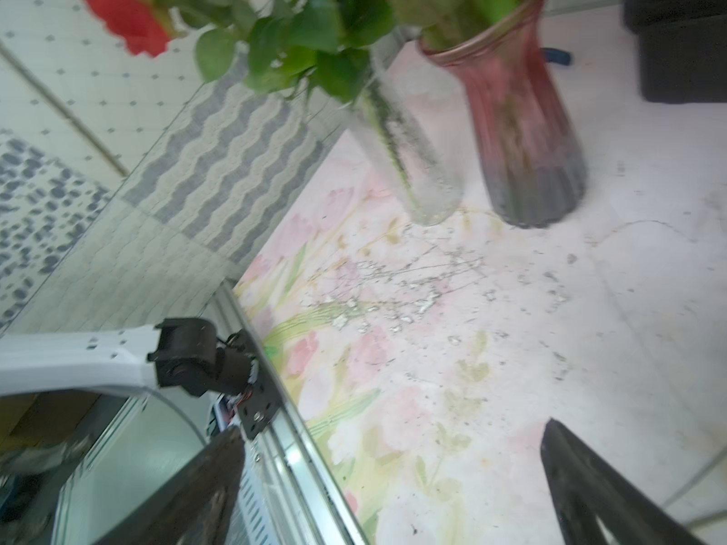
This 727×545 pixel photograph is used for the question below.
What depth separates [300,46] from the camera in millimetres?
252

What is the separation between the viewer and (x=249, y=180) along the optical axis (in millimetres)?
716

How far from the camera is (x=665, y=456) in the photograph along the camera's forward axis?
204mm

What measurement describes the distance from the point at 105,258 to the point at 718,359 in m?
0.875

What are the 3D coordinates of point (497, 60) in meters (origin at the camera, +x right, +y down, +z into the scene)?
(0.094, -0.138, 0.203)

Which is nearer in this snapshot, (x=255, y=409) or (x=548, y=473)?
(x=548, y=473)

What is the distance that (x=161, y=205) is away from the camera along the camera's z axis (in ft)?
2.118

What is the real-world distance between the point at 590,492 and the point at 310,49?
11.91 inches

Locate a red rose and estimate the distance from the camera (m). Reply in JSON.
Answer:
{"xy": [131, 22], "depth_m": 0.262}

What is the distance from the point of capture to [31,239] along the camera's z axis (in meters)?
0.569

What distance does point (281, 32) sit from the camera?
253 millimetres

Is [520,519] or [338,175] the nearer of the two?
[520,519]

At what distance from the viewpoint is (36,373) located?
1.249ft

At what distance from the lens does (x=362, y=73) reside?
0.263 meters

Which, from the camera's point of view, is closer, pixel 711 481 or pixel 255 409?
pixel 711 481

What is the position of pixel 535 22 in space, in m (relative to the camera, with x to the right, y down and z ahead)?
(0.115, -0.155, 0.190)

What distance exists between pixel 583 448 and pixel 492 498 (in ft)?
0.781

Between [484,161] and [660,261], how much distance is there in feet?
0.584
